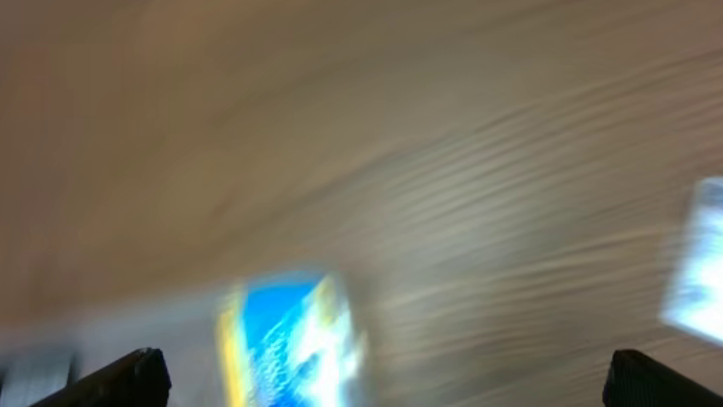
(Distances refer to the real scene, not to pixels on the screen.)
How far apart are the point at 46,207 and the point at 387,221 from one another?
0.329 meters

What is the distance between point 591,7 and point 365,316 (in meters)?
0.313

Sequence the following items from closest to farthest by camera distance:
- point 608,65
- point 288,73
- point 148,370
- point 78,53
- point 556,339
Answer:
point 148,370
point 556,339
point 608,65
point 288,73
point 78,53

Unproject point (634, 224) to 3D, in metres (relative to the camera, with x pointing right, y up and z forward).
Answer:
(0.205, -0.016, 0.335)

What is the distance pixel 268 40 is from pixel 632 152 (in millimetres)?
325

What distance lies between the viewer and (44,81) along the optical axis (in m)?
0.472

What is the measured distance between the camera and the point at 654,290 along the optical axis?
0.325 metres

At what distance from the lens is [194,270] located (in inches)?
15.87

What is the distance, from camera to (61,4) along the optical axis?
48.5 cm

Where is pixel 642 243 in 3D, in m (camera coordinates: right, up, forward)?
(0.210, -0.030, 0.332)

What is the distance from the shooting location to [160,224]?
41.8 cm

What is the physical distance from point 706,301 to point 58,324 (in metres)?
0.532

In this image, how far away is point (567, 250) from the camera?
34.2 cm

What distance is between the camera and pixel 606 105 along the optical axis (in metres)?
0.354

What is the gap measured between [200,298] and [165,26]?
26.5 cm

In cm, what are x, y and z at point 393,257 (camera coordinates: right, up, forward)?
(2.6, -4.3, 36.9)

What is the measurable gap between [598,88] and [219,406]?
0.400m

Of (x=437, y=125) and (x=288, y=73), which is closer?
(x=437, y=125)

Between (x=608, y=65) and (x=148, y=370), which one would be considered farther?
(x=608, y=65)

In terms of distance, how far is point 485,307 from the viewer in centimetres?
34.8

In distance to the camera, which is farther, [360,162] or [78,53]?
[78,53]

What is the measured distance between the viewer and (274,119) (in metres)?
0.412

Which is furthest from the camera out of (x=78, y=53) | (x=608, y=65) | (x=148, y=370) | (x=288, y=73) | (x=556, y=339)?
(x=78, y=53)
